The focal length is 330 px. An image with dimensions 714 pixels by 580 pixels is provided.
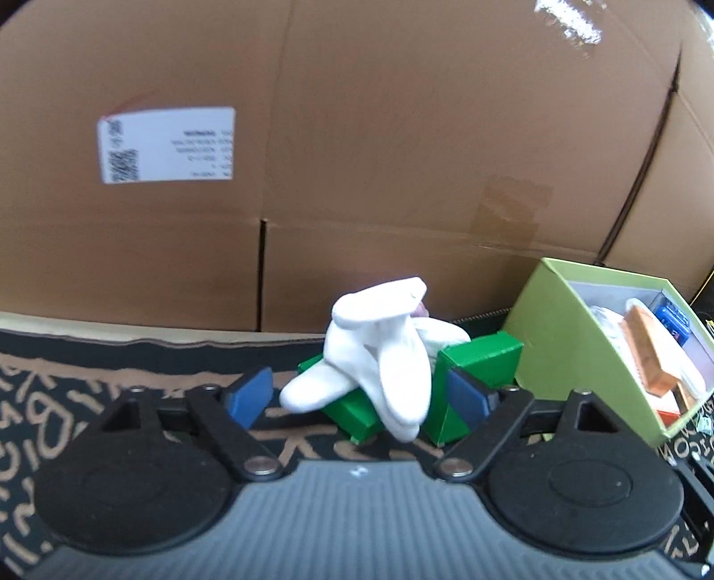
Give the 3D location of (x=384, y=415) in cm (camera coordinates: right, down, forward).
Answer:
(1.3, 6.4, 16.0)

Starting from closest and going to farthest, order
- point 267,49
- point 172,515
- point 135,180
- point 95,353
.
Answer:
1. point 172,515
2. point 267,49
3. point 135,180
4. point 95,353

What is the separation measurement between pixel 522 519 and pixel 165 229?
0.205 metres

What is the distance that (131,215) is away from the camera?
0.515 feet

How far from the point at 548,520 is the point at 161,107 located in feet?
0.674

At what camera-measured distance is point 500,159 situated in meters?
0.193

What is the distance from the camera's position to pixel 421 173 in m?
0.188

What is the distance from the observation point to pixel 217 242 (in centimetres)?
18.4

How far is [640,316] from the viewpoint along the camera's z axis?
8.61 inches

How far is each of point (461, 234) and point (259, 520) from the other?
0.216 metres

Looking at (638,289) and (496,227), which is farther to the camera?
(638,289)

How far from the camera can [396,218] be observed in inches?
8.06

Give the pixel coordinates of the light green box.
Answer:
(557, 325)

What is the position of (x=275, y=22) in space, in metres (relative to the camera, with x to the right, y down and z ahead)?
(-0.039, -0.127, 0.116)

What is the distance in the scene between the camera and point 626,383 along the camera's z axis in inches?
5.30

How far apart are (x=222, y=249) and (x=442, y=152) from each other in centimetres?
14.5

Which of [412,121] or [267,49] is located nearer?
[267,49]

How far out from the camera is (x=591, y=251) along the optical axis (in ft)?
0.912
